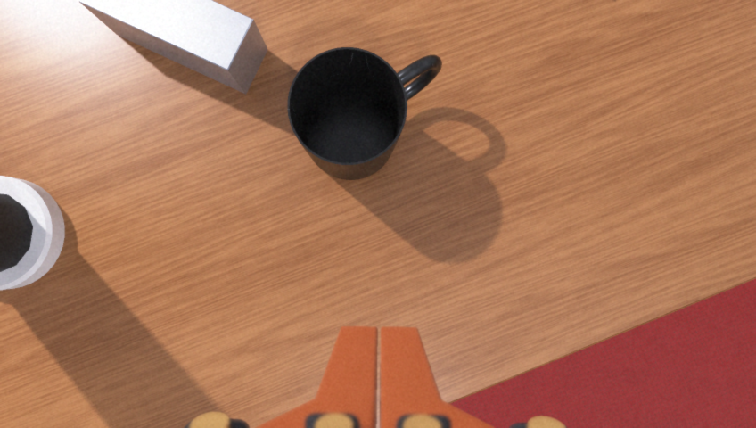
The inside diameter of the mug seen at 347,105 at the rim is 7.6 cm.
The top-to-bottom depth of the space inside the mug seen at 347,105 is 9.0 cm.
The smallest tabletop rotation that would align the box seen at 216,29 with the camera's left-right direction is 25 degrees.
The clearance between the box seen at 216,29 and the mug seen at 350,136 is 5.5 cm.
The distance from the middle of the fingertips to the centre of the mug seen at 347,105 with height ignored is 11.7 cm.
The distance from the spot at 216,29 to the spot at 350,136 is 13.0 cm.
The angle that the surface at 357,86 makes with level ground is 88 degrees.
